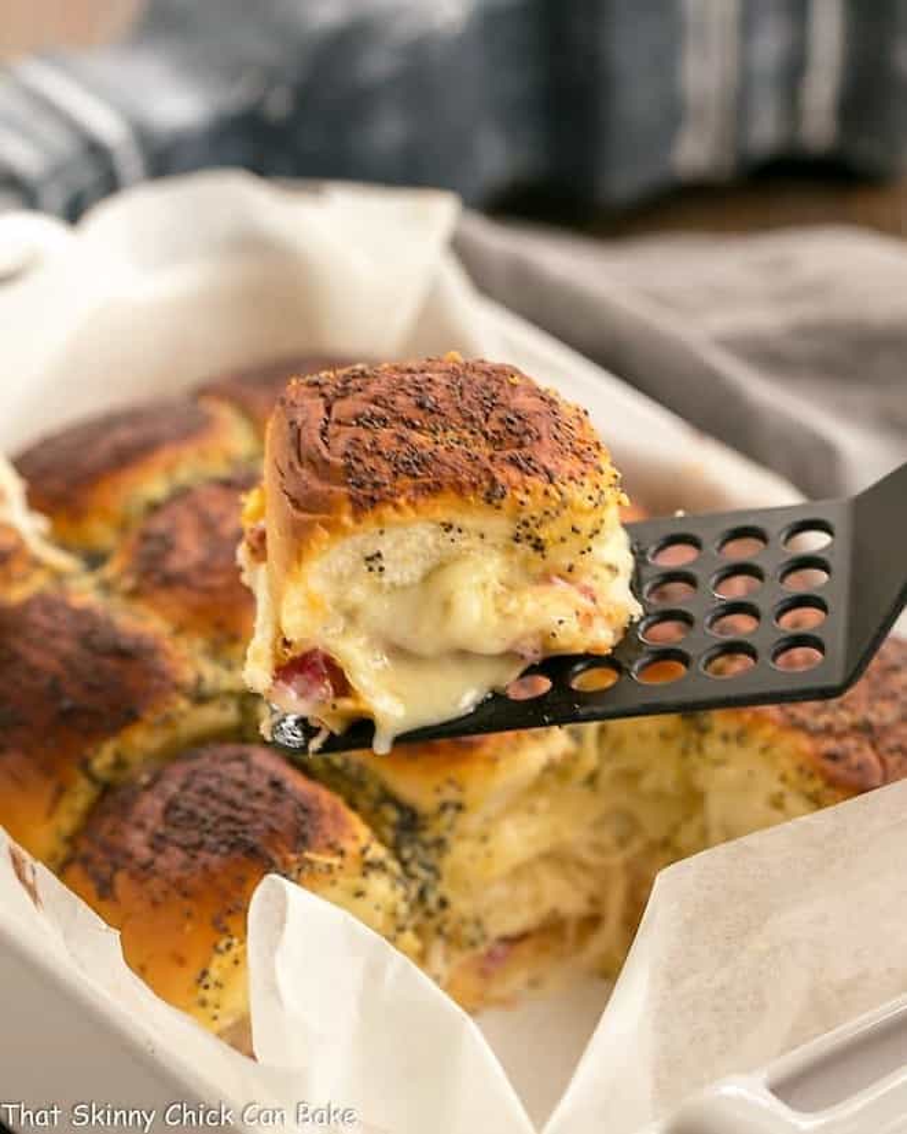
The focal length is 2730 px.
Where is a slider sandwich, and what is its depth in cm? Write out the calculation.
Pixel: (428, 543)
Edges: (249, 650), (601, 444)
Size in pixels = √((601 − 249)² + (650 − 444)²) = 408 px
Physical size ≈ 6.5 cm
Depth = focal length × physical size ÷ size in pixels = 2730 × 6.5 ÷ 408 = 43.5 cm
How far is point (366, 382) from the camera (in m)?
0.453
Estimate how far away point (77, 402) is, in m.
0.629
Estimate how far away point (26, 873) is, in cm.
43.6
